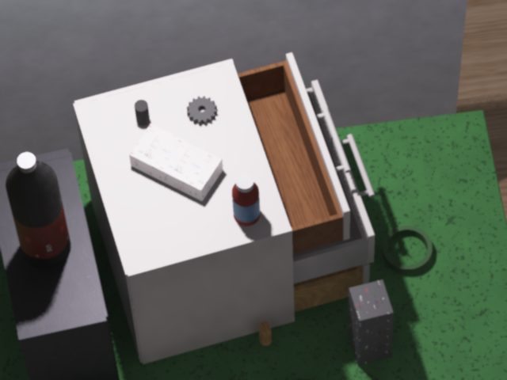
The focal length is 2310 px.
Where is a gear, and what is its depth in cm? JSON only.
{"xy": [199, 106], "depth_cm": 412.5}
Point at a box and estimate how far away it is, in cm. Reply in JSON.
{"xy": [176, 162], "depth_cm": 404.0}
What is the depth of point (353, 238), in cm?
426.7
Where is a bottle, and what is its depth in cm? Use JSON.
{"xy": [245, 200], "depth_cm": 394.5}
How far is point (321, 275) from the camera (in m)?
4.232
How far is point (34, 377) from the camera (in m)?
4.146
